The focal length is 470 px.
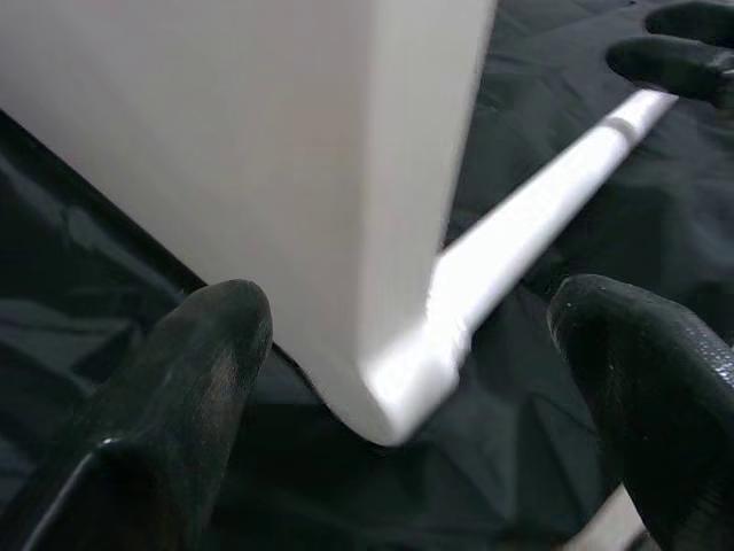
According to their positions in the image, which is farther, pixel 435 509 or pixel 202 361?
pixel 435 509

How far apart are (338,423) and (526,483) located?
0.08 m

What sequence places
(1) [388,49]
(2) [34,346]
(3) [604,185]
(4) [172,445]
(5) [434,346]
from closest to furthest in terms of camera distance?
(4) [172,445] < (1) [388,49] < (5) [434,346] < (2) [34,346] < (3) [604,185]

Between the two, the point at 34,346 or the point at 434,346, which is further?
the point at 34,346

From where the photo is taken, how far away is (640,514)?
70mm

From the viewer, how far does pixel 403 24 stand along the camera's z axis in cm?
7.9

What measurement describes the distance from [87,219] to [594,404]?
27.8cm

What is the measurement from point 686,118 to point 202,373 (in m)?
0.41

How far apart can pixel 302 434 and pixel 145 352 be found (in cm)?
14.3

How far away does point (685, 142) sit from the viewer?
0.33 meters

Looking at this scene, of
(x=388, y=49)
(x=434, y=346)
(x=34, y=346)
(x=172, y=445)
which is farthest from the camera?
(x=34, y=346)

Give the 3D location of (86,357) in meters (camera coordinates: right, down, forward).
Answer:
(-0.133, 0.039, 0.214)

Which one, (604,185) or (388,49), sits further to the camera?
(604,185)

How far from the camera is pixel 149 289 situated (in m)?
0.24

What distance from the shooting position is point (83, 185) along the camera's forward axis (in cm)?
27.8

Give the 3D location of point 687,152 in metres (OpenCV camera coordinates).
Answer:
(0.224, -0.086, 0.325)

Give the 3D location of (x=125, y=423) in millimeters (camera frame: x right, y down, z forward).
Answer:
(-29, 18, 55)

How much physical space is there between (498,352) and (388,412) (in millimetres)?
76

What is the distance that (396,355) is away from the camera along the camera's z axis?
161 millimetres

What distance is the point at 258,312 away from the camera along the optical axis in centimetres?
9.1

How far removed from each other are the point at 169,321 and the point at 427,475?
0.483 ft

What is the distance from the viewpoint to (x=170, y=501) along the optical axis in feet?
0.20

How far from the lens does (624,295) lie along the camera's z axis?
0.255 ft
